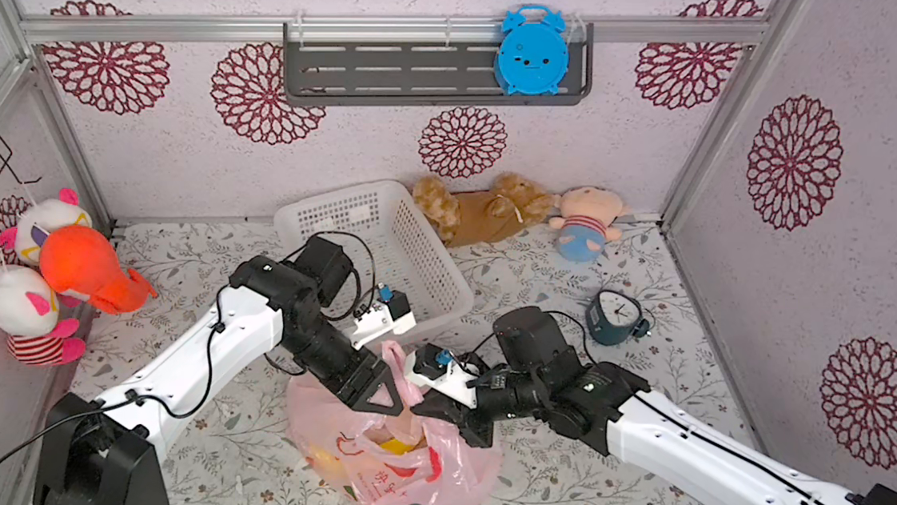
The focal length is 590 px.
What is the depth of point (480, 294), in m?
1.118
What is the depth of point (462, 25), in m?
0.941
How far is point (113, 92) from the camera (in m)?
1.050
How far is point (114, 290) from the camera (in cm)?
94.3
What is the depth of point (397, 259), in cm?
116.1
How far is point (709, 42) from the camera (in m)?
0.994
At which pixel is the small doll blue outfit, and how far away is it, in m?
(586, 222), 1.142 m
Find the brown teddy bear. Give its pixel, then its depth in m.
(503, 212), 1.091 m
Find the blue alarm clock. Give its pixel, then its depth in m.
(532, 46), 0.917 m
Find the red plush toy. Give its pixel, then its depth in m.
(87, 262), 0.894 m
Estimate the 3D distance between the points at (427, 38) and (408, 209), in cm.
31.2
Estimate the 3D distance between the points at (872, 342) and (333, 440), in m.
0.731
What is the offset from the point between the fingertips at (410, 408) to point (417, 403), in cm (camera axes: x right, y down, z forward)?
0.7, -1.1, -2.1
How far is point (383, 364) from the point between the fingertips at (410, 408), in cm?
10.8
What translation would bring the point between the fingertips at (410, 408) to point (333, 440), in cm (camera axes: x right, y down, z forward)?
-10.0, 4.5, 1.2
